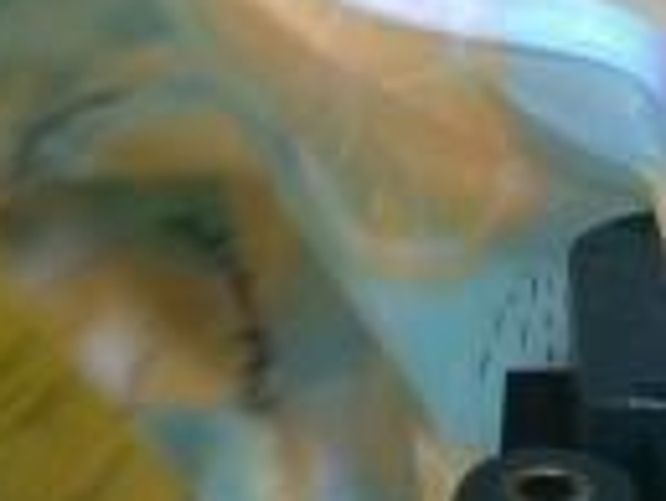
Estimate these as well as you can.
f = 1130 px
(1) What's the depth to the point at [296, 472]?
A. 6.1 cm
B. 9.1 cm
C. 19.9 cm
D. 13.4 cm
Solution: C.
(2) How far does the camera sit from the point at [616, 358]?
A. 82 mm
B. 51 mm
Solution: A.
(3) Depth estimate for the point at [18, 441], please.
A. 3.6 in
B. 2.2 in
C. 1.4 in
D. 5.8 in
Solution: D.
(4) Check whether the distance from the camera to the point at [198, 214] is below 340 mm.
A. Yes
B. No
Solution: A.
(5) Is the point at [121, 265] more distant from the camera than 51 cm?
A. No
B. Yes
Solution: A.
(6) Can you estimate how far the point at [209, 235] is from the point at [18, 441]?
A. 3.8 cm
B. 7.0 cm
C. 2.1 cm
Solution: B.
